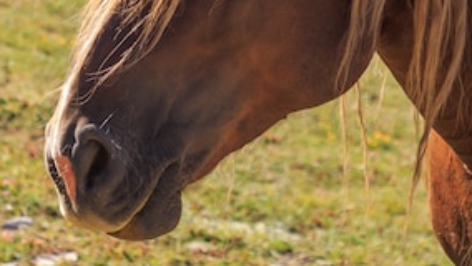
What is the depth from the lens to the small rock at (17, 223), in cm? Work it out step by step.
Edge pixels: (1, 226), (33, 220)
True span parallel to the image plane ≈ 19.6 cm
Span in the image = √((33 − 1)² + (226 − 220)²) = 33 px
Focal length ≈ 1150 px
Distance = focal length × true span ÷ span in the image = 1150 × 19.6 ÷ 33 = 683.0 cm
